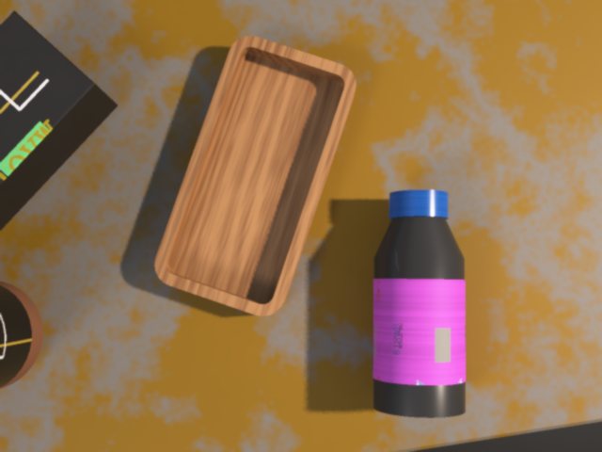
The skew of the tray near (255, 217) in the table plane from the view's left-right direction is 71 deg.
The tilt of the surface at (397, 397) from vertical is 54 deg.
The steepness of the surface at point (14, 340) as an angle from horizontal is 90 deg.
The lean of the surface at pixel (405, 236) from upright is 53 deg.
